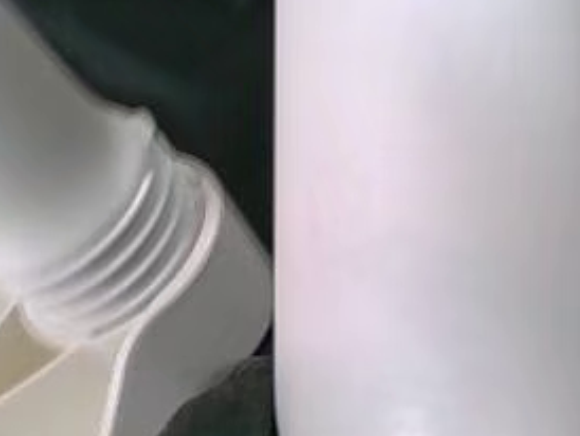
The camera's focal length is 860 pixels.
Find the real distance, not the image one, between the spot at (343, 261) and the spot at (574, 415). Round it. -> ~2 cm
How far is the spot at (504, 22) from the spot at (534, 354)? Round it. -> ~3 cm
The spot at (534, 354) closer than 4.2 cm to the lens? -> no
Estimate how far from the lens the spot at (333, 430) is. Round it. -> ~7 cm
